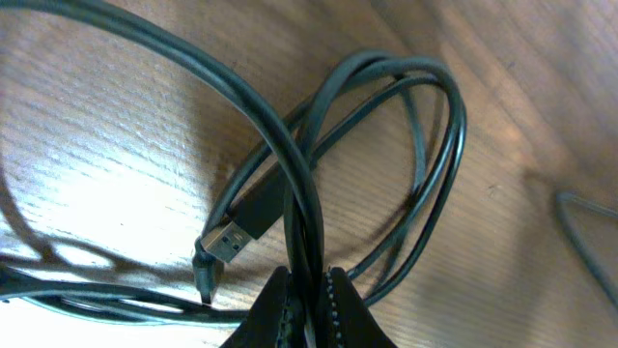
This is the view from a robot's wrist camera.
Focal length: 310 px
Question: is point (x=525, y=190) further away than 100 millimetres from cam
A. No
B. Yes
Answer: B

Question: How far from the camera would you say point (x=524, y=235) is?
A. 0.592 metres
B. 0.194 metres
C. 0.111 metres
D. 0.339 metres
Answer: B

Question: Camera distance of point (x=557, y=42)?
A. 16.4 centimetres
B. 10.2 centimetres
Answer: A

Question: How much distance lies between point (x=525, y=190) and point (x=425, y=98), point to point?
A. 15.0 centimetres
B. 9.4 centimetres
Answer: B

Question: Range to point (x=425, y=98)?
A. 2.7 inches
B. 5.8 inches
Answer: B

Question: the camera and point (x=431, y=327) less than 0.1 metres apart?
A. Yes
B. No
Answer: B

